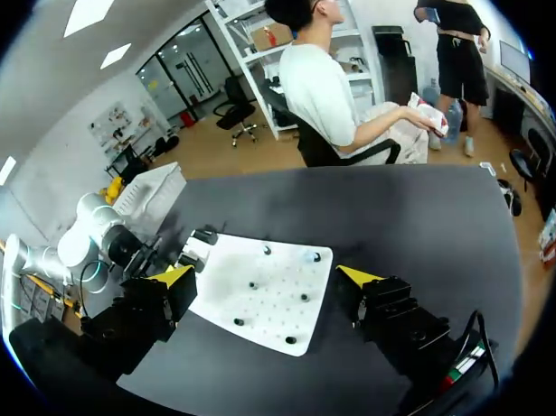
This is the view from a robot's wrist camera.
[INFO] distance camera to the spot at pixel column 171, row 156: 127 inches
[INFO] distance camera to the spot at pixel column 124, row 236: 10 inches
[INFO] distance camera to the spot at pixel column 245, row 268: 12 inches
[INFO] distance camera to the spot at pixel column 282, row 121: 76 inches
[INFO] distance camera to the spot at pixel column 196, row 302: 11 inches
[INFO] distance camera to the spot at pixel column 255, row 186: 17 inches
